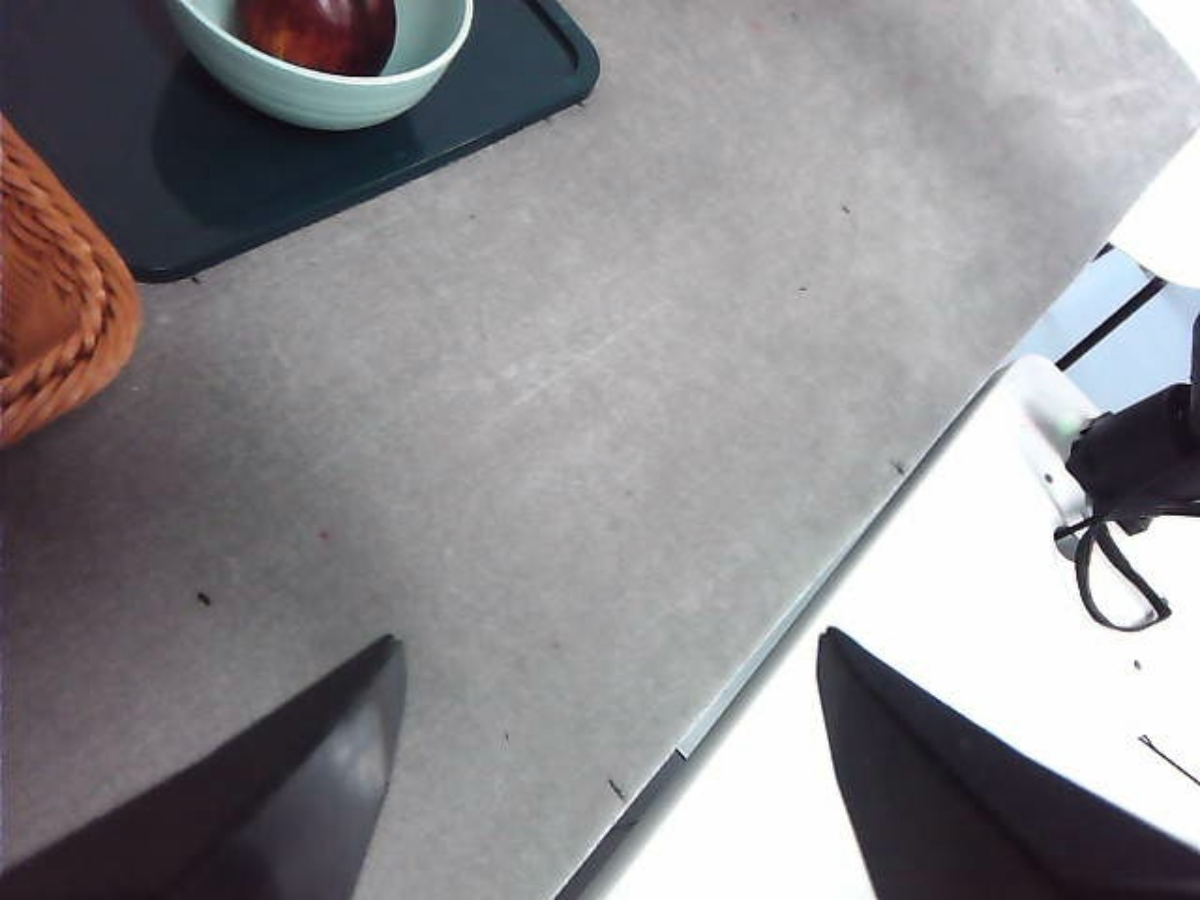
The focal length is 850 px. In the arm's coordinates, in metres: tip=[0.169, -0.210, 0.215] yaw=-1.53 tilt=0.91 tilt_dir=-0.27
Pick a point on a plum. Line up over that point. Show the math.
Plum: at (321, 29)
Where the gripper would land: (406, 803)
Error right in the picture ≈ -0.071 m
Error up in the picture ≈ 0.268 m
Picture right, in the arm's axes = (cos(yaw), sin(yaw)) = (cos(-1.53), sin(-1.53)) = (0.041, -0.999)
Picture up, in the arm's axes = (-sin(yaw), cos(yaw)) = (0.999, 0.041)
Move = error right × picture right + error up × picture up = -0.071 × (0.041, -0.999) + 0.268 × (0.999, 0.041) = (0.265, 0.082) m
Goal = tip + move = (0.169, -0.210) + (0.265, 0.082) = (0.434, -0.128) m
Distance to move = √(0.265² + 0.082²) = 0.277 m
Lined up to begin with (within 0.02 m)? 0.277 ≥ 0.02, so no
